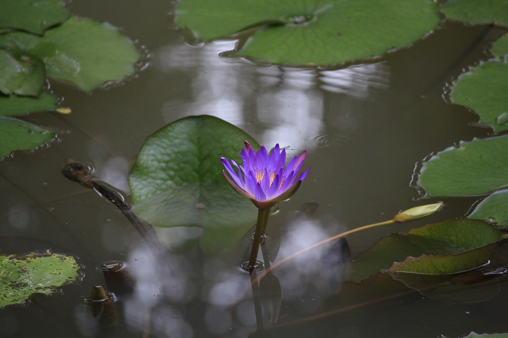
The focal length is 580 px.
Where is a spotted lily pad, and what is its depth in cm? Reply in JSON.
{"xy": [192, 181], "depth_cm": 81.2}
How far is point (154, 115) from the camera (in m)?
1.007
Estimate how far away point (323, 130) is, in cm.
97.2
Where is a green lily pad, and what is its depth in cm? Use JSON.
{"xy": [430, 249], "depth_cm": 76.6}
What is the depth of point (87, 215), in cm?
83.3
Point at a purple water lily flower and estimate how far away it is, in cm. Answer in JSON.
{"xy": [265, 175], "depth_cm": 66.3}
